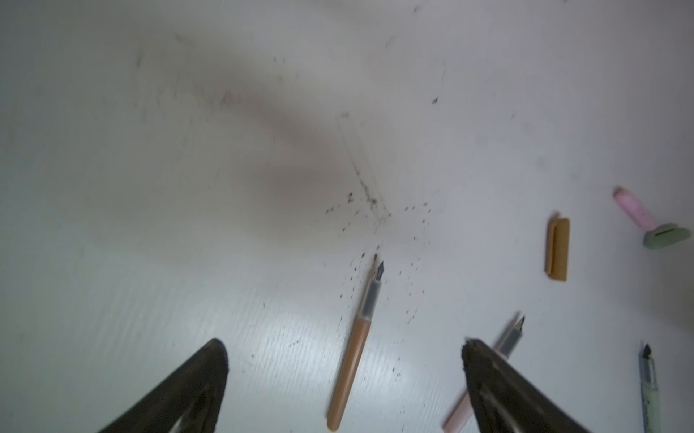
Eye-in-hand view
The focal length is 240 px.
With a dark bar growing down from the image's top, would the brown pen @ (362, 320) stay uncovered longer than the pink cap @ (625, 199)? yes
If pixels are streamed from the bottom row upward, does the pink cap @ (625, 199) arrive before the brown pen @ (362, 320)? no
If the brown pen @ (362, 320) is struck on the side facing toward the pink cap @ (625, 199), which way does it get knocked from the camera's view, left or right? left
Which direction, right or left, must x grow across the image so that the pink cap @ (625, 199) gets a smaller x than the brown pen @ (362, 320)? left
